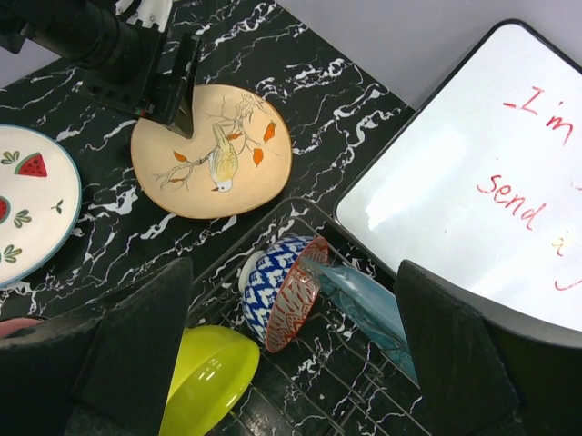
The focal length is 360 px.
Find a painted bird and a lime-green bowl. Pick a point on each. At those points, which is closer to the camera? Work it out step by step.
Painted bird: at (223, 158), depth ~ 46.6 cm
Lime-green bowl: at (211, 391), depth ~ 33.4 cm
Comparison: 33.4 < 46.6
Answer: lime-green bowl
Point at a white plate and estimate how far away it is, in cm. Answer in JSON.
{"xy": [39, 174], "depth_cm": 42.0}
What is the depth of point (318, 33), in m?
0.589
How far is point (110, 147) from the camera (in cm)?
45.7
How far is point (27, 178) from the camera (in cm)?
41.7
